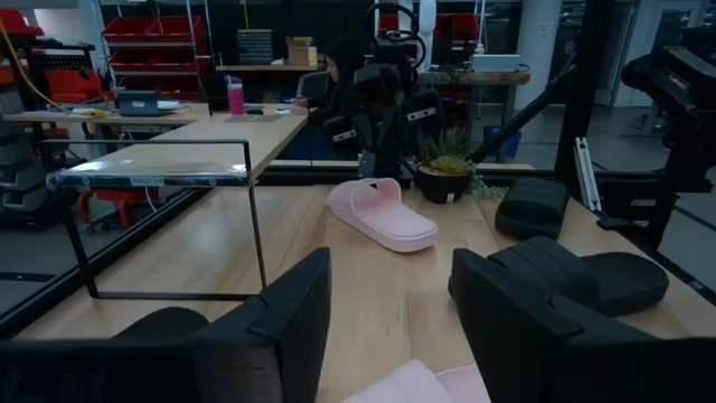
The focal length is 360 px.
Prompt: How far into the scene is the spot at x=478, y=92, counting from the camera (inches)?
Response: Roughly 104.3 inches.

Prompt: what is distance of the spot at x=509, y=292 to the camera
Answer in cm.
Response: Roughly 7.6 centimeters.

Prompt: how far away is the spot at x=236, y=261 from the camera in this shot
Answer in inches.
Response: Roughly 19.2 inches.

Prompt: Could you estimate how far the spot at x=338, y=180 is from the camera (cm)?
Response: Roughly 78.8 centimeters.

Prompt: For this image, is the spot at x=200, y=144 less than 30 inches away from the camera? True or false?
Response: True.

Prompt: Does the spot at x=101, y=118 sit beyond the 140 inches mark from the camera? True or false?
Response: False.

